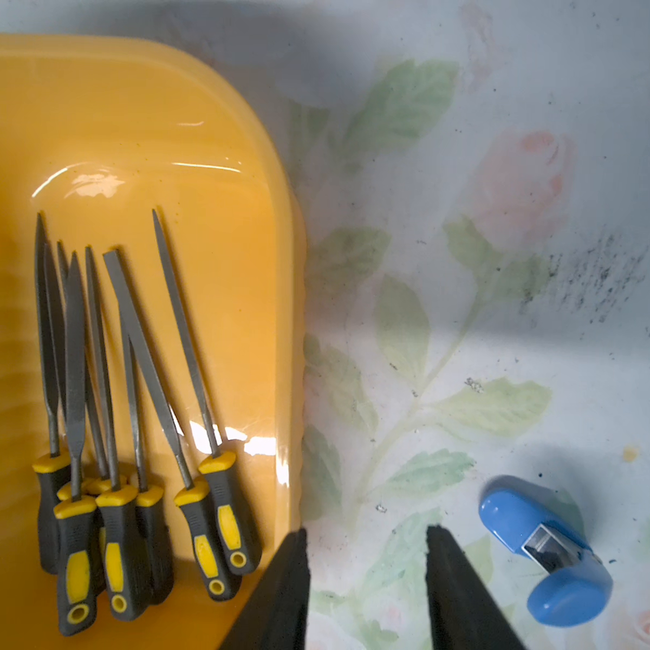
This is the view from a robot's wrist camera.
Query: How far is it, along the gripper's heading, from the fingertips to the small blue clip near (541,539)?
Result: 0.055 m.
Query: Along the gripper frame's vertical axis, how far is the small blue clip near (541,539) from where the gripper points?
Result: Down: 0.072 m.
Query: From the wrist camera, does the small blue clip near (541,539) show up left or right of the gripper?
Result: Right.
